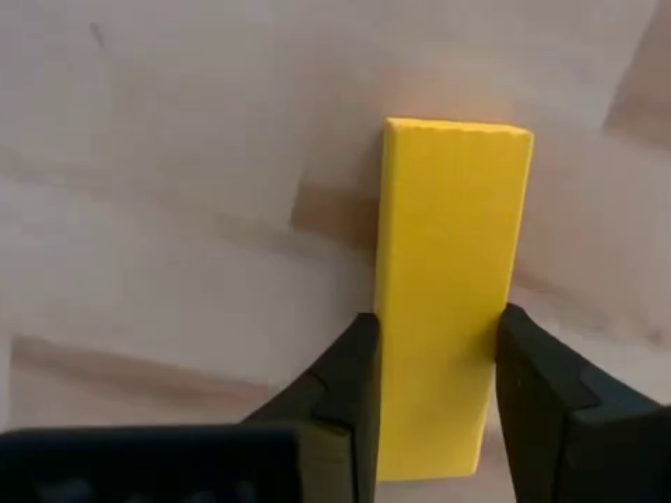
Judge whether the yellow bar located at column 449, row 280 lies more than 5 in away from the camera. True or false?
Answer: False.
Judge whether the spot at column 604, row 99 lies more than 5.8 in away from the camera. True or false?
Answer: False.
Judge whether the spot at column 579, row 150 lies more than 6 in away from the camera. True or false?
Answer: False.
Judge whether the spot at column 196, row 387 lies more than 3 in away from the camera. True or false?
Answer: True.
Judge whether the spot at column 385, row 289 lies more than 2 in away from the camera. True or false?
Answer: True.
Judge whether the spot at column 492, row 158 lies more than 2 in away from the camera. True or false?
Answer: True.
